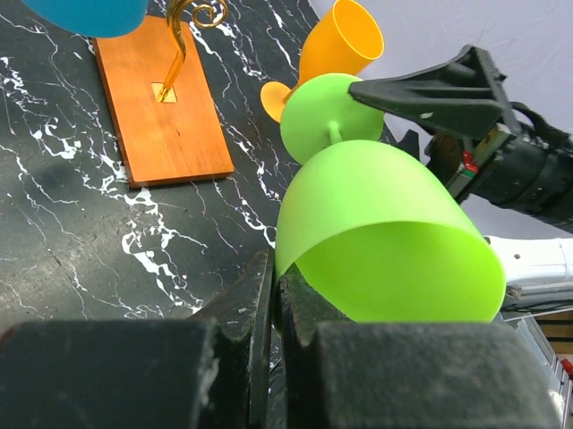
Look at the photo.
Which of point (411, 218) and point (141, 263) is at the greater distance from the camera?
point (141, 263)
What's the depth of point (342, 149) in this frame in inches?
about 5.6 inches
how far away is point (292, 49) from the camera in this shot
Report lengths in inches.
about 23.2 inches
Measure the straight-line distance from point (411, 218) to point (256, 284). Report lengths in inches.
about 1.9 inches
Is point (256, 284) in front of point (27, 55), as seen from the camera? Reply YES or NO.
YES
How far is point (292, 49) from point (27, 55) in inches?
about 15.2 inches
